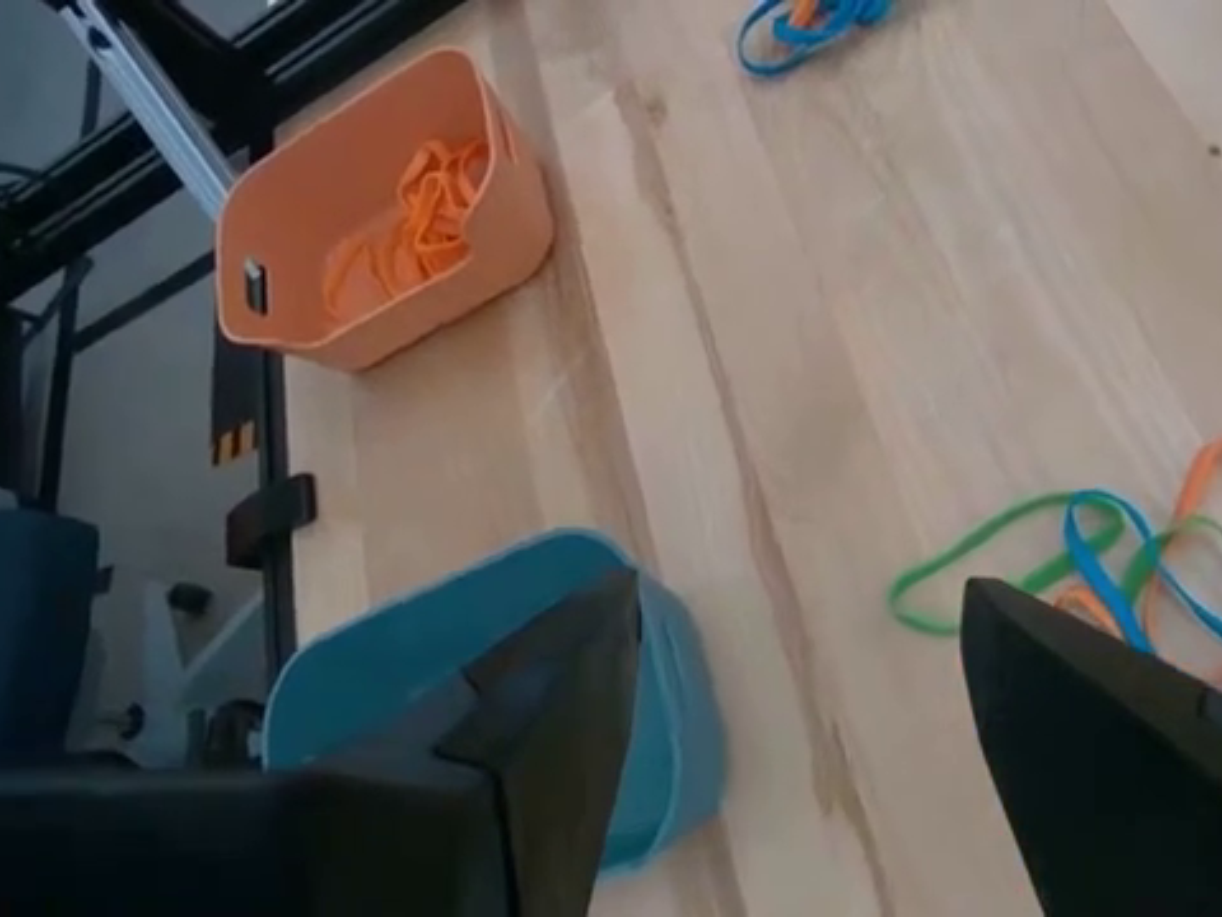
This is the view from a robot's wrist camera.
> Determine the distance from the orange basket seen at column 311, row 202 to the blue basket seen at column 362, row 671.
24.7 cm
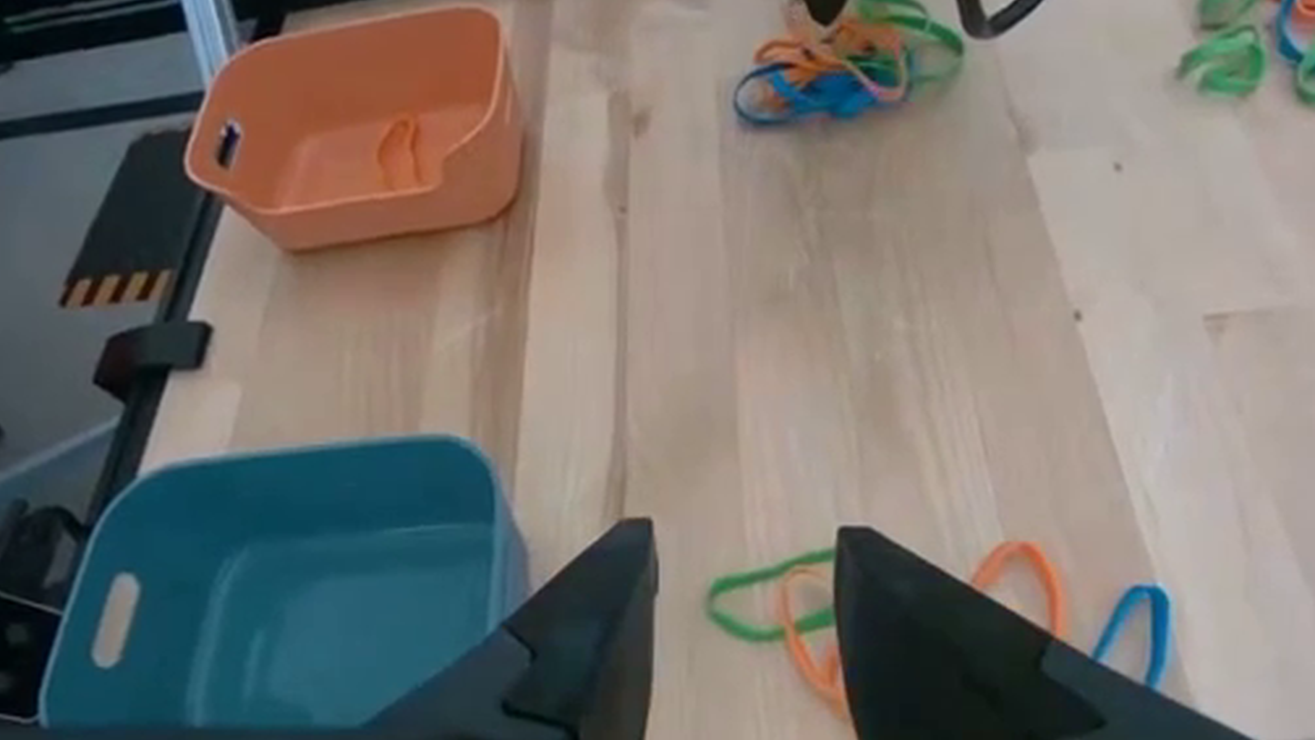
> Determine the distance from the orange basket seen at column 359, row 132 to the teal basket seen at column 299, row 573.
25.5 cm
